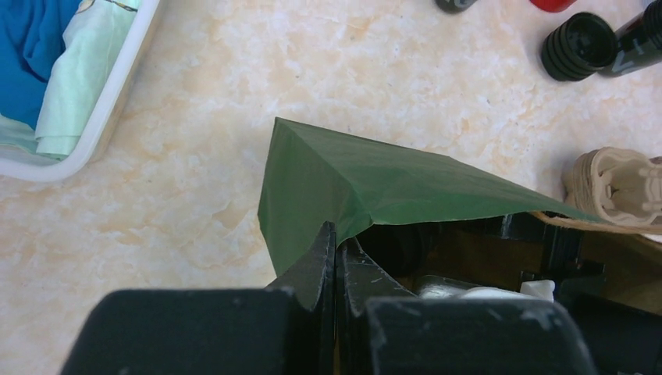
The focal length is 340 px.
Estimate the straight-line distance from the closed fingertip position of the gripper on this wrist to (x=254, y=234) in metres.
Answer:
0.28

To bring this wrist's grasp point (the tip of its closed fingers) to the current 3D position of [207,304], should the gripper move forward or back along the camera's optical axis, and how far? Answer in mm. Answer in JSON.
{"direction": "back", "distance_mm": 116}

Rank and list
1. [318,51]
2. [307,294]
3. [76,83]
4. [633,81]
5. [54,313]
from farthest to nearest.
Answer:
[633,81] → [318,51] → [54,313] → [76,83] → [307,294]

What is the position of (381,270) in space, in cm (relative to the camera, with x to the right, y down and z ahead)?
(1.2, 2.3, 9.4)

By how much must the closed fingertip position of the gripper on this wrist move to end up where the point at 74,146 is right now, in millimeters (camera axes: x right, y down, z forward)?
(-228, -55, 141)

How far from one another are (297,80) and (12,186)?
0.34 metres

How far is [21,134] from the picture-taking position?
0.34m

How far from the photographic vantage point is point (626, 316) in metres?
0.16

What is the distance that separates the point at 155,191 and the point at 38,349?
0.20 meters

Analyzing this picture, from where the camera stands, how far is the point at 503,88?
1.691 feet

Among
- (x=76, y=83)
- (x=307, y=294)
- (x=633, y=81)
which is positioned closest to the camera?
(x=307, y=294)

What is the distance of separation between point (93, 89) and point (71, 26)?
6.0 centimetres

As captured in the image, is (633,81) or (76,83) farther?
(633,81)

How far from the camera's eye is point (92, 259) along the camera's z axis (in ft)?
1.22

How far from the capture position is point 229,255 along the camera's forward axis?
401 millimetres

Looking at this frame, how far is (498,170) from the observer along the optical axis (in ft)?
1.62

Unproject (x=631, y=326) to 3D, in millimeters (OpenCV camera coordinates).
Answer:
(135, 64, 153)

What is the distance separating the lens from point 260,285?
1.323ft

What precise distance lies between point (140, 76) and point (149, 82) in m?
0.01

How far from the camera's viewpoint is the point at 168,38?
42.3cm

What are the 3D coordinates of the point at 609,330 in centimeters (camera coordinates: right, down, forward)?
(12.8, 6.7, 15.7)

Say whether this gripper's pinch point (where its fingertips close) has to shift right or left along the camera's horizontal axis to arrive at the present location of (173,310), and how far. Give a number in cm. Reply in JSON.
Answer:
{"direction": "left", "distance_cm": 1.6}

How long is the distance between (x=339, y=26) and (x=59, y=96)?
0.34 meters

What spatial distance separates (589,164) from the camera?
44.3cm

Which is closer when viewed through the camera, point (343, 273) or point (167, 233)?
point (343, 273)

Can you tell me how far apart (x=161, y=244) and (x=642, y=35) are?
2.300 feet

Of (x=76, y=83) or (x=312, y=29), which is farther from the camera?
(x=312, y=29)
